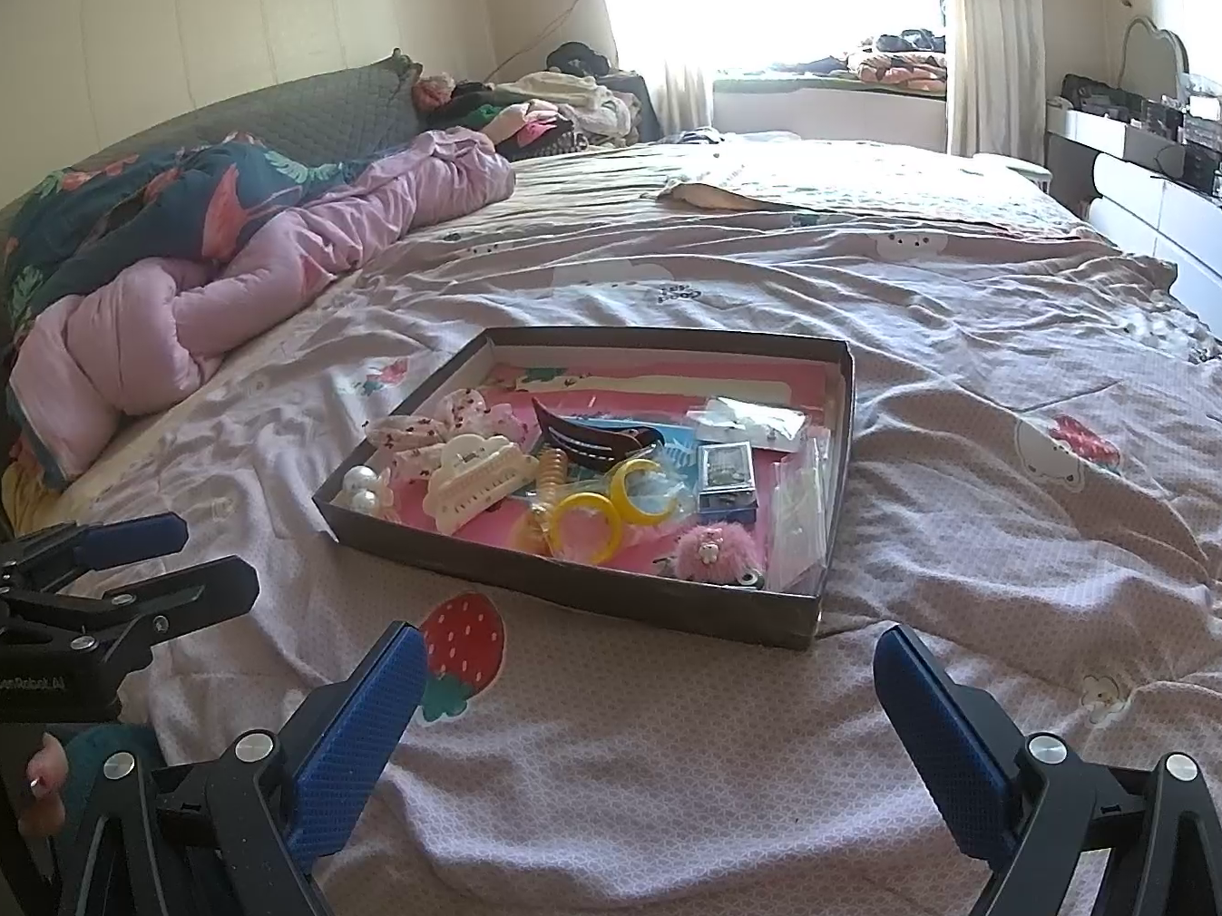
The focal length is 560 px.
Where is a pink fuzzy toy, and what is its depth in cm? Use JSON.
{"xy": [718, 554], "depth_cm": 24.7}
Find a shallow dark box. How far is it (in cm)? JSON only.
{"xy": [747, 616], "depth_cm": 22.9}
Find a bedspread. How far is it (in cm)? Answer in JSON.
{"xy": [688, 841], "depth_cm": 17.1}
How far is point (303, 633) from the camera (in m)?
0.260
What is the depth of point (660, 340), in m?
0.420
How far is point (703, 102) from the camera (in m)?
2.314
